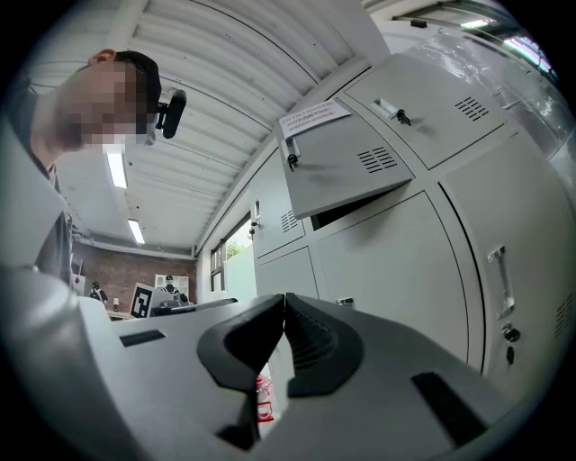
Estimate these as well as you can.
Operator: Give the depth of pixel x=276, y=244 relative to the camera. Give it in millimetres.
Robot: 461 millimetres
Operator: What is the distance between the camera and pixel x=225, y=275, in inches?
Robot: 109.1 inches
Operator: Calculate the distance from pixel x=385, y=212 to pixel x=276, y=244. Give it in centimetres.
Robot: 33.5 centimetres
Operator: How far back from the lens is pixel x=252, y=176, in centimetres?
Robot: 178.2 centimetres
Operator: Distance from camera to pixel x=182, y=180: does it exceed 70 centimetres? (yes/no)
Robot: Yes
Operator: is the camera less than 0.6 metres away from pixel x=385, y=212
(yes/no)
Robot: Yes
